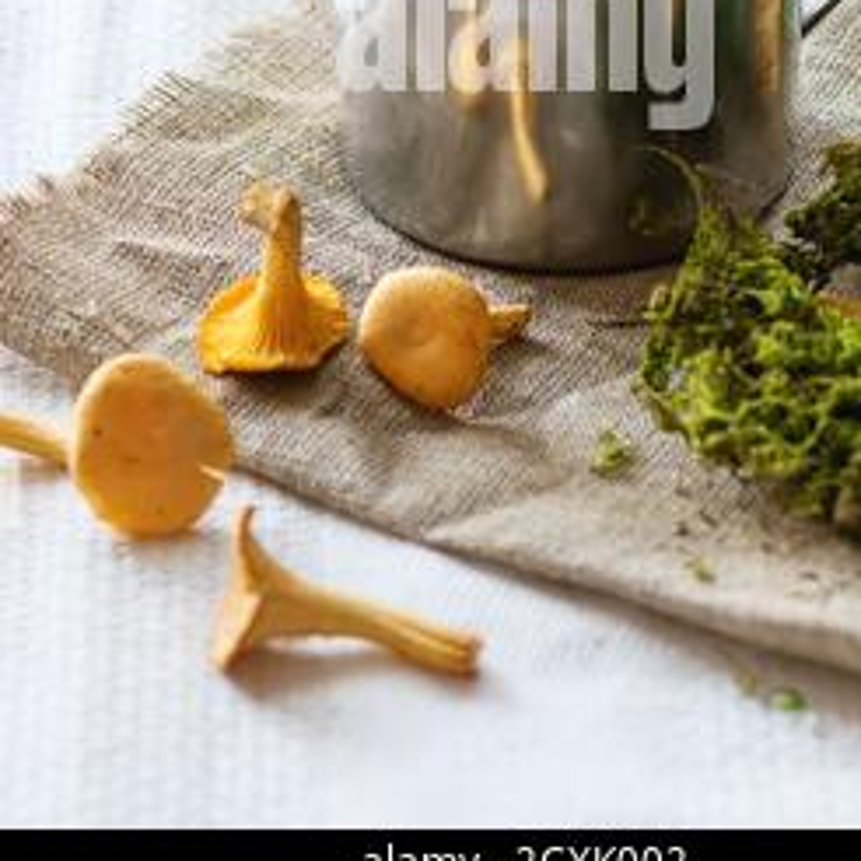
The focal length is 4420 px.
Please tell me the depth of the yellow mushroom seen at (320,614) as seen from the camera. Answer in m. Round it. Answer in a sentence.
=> That's 0.65 metres.
